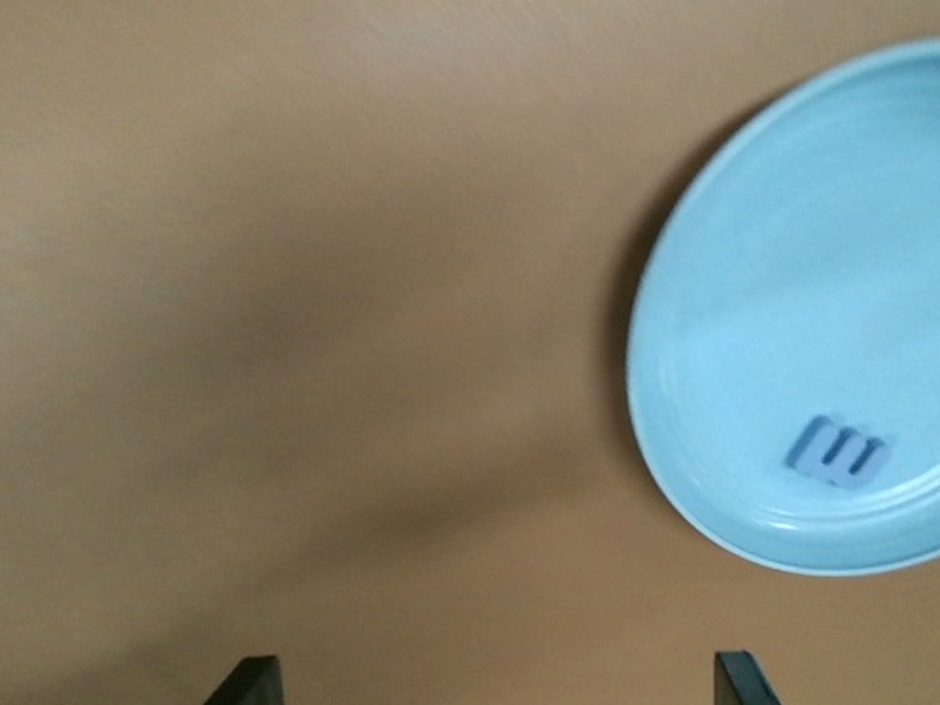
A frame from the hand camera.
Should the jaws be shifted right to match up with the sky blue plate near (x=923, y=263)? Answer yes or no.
Yes
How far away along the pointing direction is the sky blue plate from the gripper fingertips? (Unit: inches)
Approximately 4.6 in
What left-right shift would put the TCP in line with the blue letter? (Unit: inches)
Right 5.1 in
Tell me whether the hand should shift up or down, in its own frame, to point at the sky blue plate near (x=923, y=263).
Up
